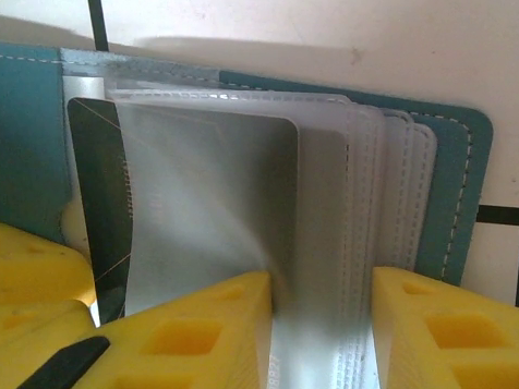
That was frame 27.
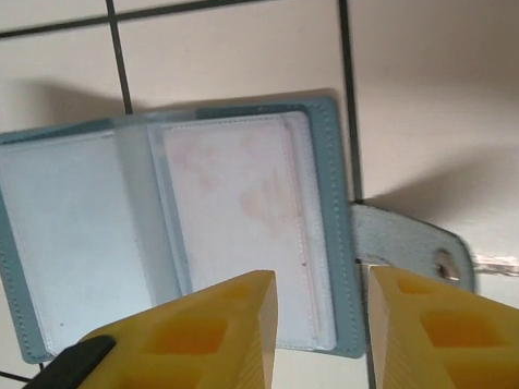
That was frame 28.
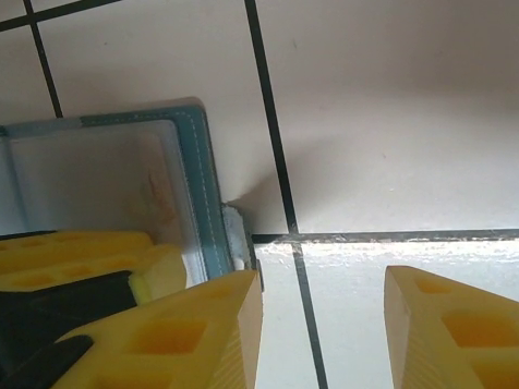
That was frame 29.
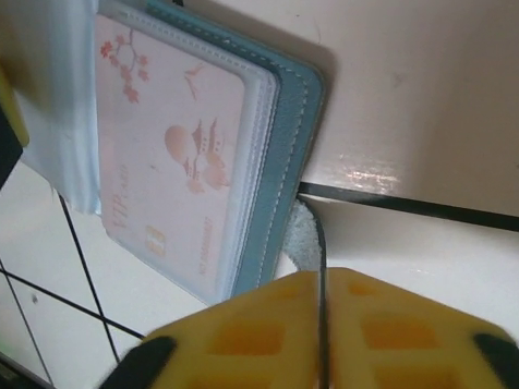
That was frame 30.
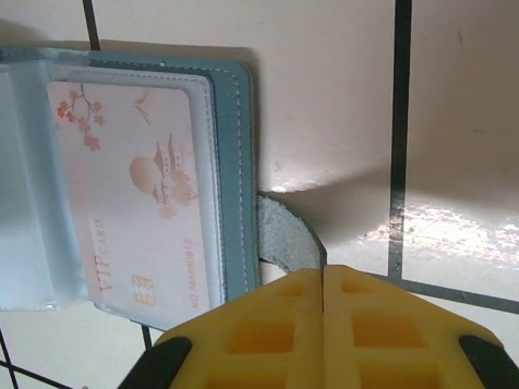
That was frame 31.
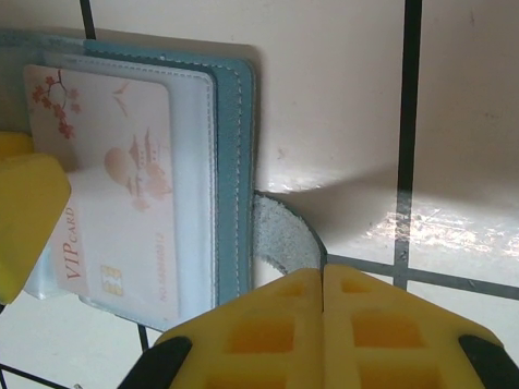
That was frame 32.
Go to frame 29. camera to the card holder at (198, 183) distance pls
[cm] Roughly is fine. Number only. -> 17
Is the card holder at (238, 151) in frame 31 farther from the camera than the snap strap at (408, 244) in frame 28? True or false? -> False.
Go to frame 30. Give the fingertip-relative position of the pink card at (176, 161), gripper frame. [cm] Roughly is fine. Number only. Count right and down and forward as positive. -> -4, -1, 5
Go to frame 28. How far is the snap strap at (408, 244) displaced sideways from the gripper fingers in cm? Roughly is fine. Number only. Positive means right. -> 3
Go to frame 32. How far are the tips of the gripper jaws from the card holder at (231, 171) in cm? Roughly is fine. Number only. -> 5
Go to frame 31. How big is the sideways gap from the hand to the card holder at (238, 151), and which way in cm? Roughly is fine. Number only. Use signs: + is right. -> -2
